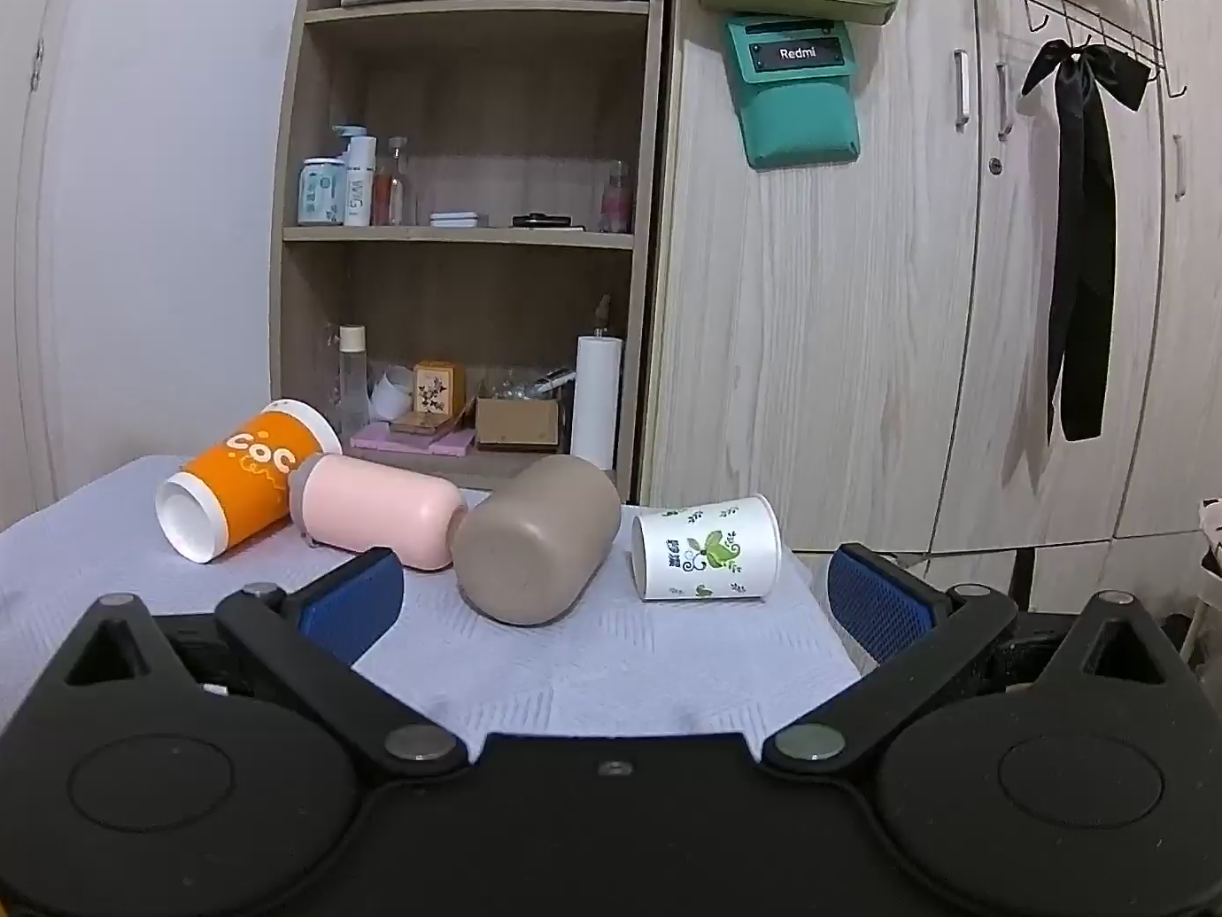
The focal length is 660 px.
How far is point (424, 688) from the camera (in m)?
0.301
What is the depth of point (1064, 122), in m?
0.609
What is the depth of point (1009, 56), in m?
0.673
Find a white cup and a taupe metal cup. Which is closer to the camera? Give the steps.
White cup: at (727, 547), depth ≈ 39.3 cm
Taupe metal cup: at (535, 542), depth ≈ 35.2 cm
Comparison: 35.2 < 39.3
Closer: taupe metal cup
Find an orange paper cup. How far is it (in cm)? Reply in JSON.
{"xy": [230, 491], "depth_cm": 38.8}
